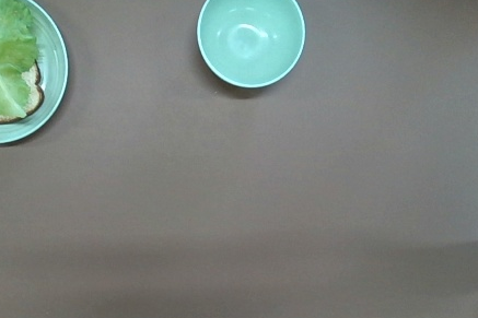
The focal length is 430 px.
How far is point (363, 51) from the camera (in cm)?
58.1
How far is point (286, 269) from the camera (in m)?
0.607
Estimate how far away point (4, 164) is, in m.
0.581
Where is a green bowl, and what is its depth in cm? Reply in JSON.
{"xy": [252, 30], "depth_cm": 55.9}
